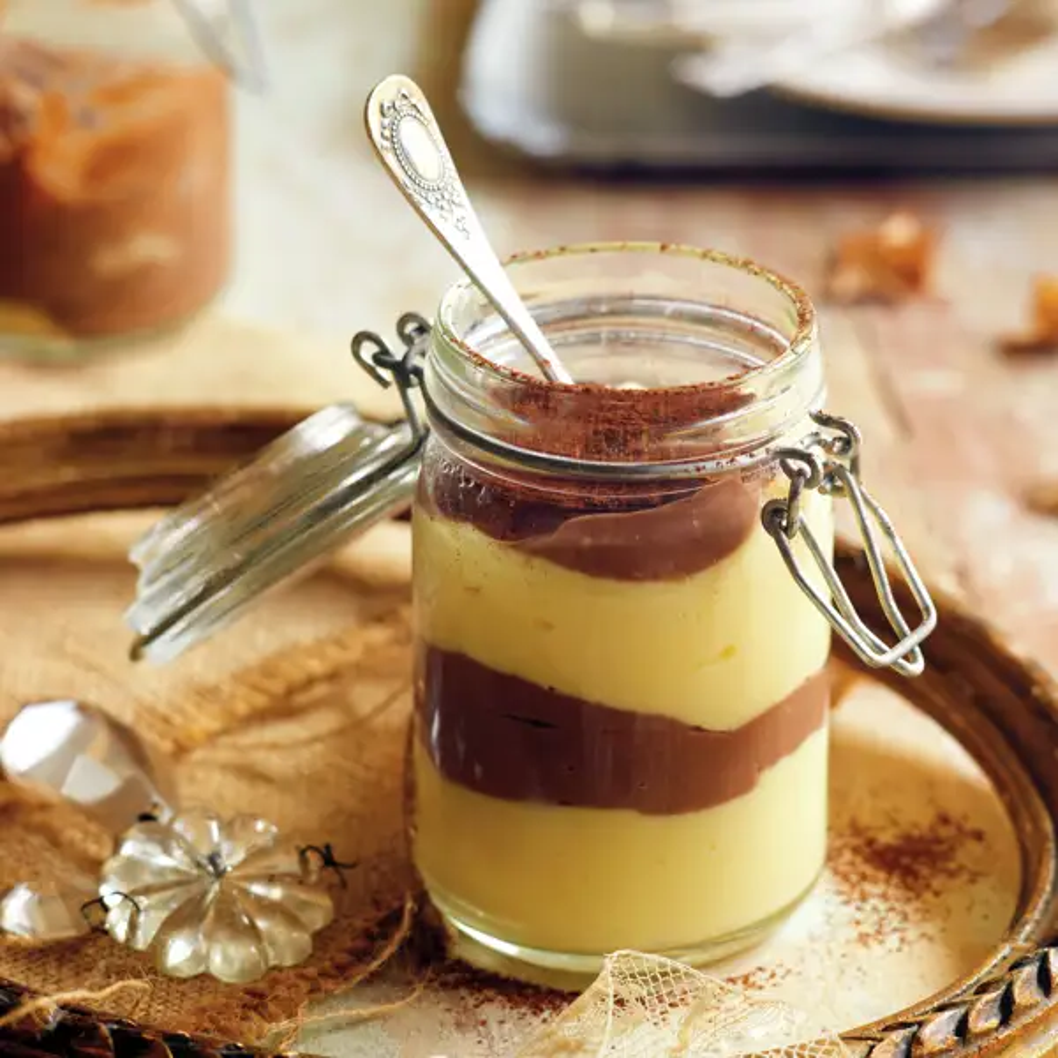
**Question:** What's the z-distance of the silver spoon at pixel (447, 205) from the camera? In m, please. Round it. Just the number.
**Answer:** 0.45

**Question:** Which is more close to camera, the glass jar at pixel (588, 596) or the point at (44, 462)?
**Answer:** glass jar at pixel (588, 596)

**Question:** Tell me the distance from the viewpoint to the faceted glass bead at pixel (214, 896). In m, please. Round it. Just the number.
**Answer:** 0.49

**Question:** does the metal clasp wire at pixel (871, 535) sit further than 0.26 m away from the lens
**Answer:** Yes.

**Question:** Is the point at (81, 43) less than 0.4 m out from the lens?
**Answer:** No.

**Question:** From this vantage point, how far off is the point at (108, 757)? In m, please. Round it. Just the number.
**Answer:** 0.52

**Question:** How far off is the point at (995, 752) from whoever took this picture? In m, please. Round it. Just the number.
**Answer:** 0.52

